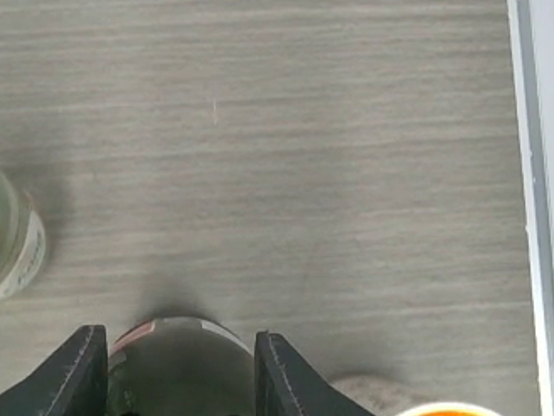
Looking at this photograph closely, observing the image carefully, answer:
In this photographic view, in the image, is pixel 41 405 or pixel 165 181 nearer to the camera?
pixel 41 405

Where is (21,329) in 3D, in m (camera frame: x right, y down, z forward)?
(-0.139, 0.066, 0.341)

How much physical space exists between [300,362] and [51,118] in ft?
0.945

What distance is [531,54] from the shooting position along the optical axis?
438 millimetres

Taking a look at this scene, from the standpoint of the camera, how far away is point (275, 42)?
1.280 ft

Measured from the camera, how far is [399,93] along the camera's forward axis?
398 mm

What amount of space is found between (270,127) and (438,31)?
0.116 m

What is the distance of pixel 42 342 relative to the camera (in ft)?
1.120

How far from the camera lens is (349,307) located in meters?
0.373

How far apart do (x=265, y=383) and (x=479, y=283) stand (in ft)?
0.944

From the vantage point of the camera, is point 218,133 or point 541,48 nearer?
point 218,133

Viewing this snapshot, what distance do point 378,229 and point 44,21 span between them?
223 millimetres

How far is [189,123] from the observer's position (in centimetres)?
37.4

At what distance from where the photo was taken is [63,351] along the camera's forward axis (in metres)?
0.119

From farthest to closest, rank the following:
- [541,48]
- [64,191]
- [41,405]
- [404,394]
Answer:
[541,48], [64,191], [404,394], [41,405]

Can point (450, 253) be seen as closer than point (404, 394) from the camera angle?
No

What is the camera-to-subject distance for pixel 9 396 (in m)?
0.094

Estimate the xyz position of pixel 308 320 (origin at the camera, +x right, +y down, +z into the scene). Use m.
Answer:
(0.017, 0.063, 0.368)

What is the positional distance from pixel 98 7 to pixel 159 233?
13.4 centimetres

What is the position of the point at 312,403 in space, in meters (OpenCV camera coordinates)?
(0.005, 0.029, 0.098)

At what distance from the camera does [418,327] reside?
1.238ft

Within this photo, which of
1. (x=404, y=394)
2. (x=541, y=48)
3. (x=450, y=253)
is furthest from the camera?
(x=541, y=48)
